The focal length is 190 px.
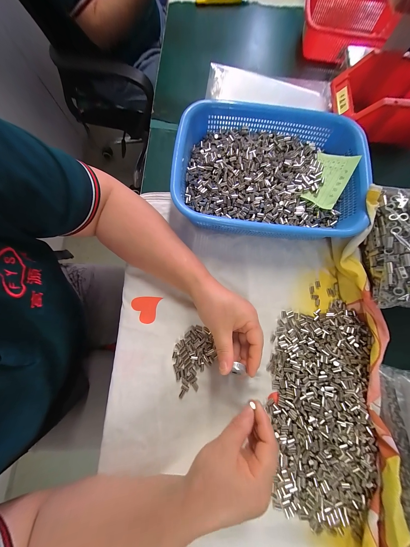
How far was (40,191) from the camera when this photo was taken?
0.593 feet

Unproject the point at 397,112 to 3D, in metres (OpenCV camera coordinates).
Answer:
(0.311, -0.259, 0.299)

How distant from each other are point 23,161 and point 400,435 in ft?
1.694

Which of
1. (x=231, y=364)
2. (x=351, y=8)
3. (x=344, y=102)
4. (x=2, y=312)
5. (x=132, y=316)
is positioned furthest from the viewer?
(x=351, y=8)

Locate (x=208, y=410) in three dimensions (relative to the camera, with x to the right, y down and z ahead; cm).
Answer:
(0.5, 19.5, 26.5)

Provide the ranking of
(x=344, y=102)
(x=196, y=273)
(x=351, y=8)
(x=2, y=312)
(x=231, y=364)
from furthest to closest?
(x=351, y=8), (x=344, y=102), (x=196, y=273), (x=231, y=364), (x=2, y=312)

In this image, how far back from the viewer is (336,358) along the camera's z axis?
0.884 feet

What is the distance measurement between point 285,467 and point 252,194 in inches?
15.24

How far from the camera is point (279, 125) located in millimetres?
306

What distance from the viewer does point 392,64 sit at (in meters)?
0.335

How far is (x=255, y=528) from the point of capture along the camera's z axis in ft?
0.770

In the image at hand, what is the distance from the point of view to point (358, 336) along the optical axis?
0.282m

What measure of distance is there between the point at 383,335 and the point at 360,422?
0.121 meters

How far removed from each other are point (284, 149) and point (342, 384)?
14.65 inches

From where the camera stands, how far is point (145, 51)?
2.177 feet

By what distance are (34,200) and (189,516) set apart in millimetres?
326

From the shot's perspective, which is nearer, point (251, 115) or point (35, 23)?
point (251, 115)

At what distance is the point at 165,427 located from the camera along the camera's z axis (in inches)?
10.20

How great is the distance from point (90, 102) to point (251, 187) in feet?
2.992

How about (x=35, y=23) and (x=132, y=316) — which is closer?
(x=132, y=316)

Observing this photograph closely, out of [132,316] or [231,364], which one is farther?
[132,316]

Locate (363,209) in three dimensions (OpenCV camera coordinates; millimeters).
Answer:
(225, -90, 262)

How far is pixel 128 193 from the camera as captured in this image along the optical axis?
0.862ft
